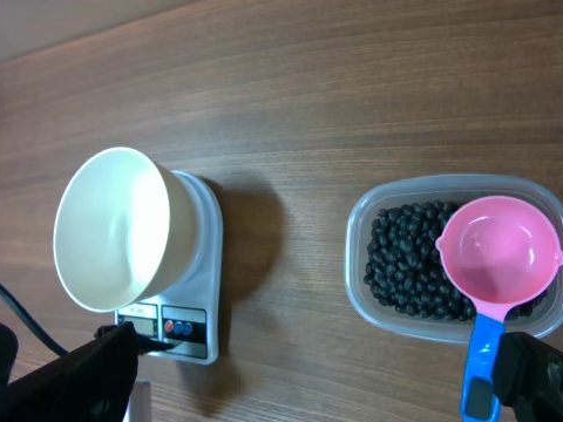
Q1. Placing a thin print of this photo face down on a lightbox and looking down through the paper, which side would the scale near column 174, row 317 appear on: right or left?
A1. Right

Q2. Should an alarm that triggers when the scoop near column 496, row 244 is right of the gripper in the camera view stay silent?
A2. No

